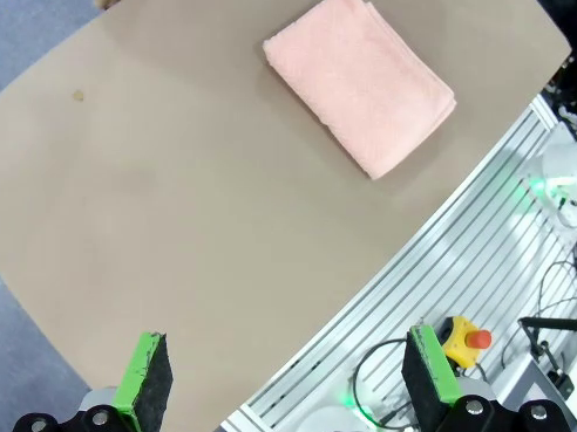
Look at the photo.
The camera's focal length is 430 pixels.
Operator: I need to know which is nearer the camera, the surface at (x=461, y=117) or the surface at (x=230, y=124).
Robot: the surface at (x=230, y=124)
Operator: Between the surface at (x=280, y=244) and the surface at (x=85, y=1), which is nearer the lens?
Robot: the surface at (x=280, y=244)
Operator: Need depth of the surface at (x=36, y=15) from the camera. Answer in millimeters.
Robot: 1391 millimeters
Operator: How much is the distance from the surface at (x=461, y=117) to the surface at (x=280, y=244) in millimeters?
Robot: 398 millimeters
Operator: Find the real distance, not the image one, between the surface at (x=230, y=124) and the surface at (x=36, y=15). Answer in millimeters.
Robot: 1397 millimeters
Operator: I want to know how far the surface at (x=309, y=138) is from the camera. Answer in millimeters.
Robot: 637 millimeters
Operator: For this image, determine the depth of the surface at (x=452, y=252). Answer in millimeters.
Robot: 827 millimeters
